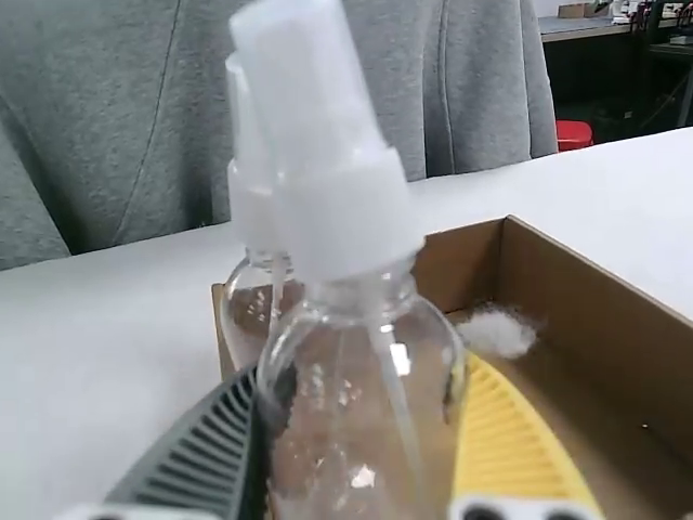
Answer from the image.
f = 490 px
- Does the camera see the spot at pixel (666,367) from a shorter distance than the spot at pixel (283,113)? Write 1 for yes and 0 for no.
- 0
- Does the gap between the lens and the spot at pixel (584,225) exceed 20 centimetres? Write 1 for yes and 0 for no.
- 1
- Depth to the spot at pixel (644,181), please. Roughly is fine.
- Around 40 centimetres.
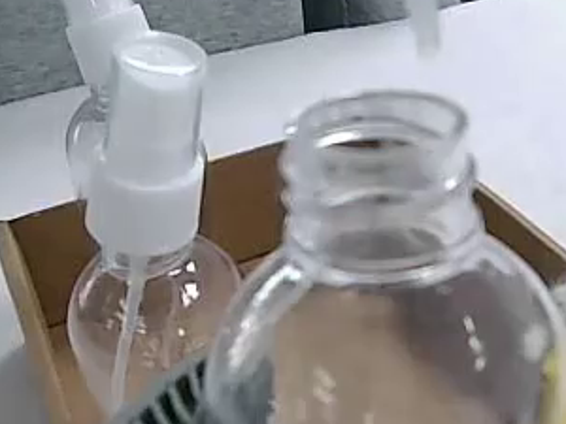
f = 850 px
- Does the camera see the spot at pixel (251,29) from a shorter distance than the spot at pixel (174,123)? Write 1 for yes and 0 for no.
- 0
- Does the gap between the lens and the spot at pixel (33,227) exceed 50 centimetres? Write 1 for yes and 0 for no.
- 0
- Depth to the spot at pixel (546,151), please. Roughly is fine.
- Around 39 centimetres.
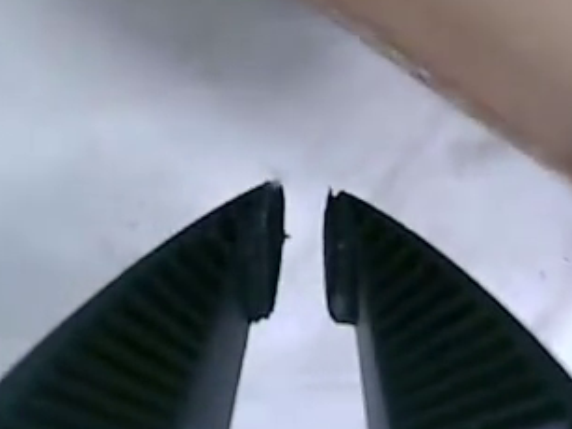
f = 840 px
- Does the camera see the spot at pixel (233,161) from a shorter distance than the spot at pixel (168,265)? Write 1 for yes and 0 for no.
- 0
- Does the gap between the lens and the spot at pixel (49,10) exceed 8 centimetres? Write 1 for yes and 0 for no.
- 1
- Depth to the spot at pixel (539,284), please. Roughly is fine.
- Around 16 centimetres.
